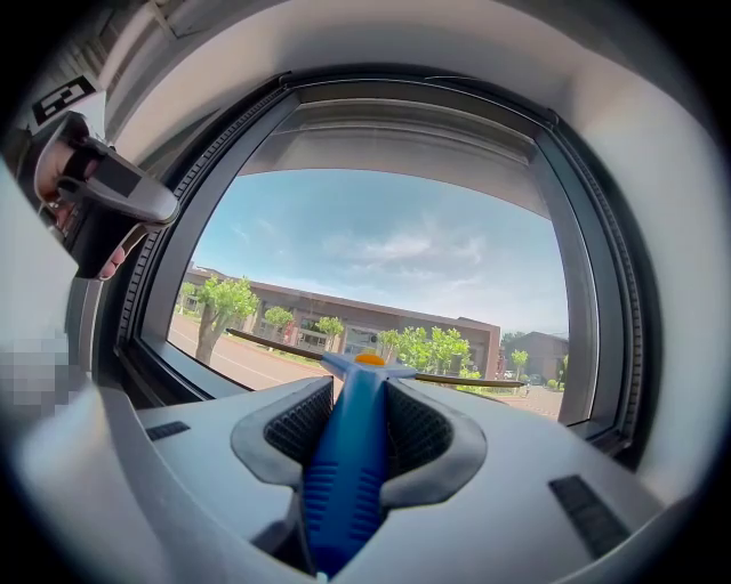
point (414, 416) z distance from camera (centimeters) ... 6.7
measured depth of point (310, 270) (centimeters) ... 41.1
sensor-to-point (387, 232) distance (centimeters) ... 38.6
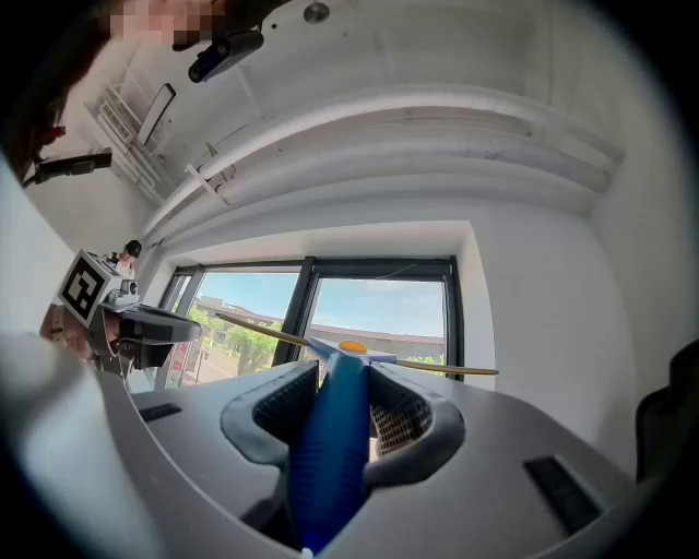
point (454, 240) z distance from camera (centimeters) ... 72.1
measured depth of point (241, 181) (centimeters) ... 84.5
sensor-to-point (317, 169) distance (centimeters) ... 74.6
